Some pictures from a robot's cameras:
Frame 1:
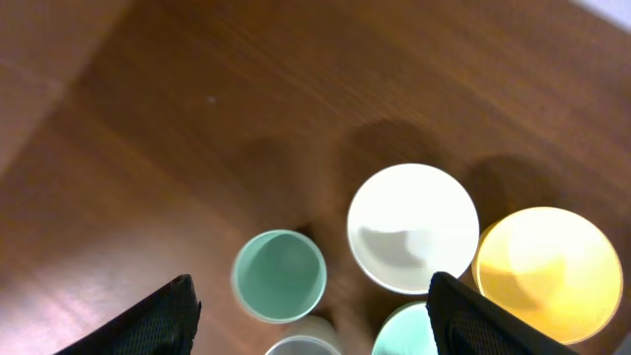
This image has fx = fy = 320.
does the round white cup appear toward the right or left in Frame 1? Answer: right
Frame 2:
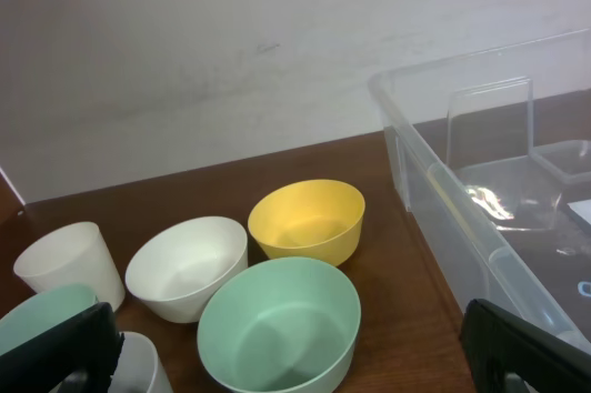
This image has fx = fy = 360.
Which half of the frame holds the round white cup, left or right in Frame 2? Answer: left
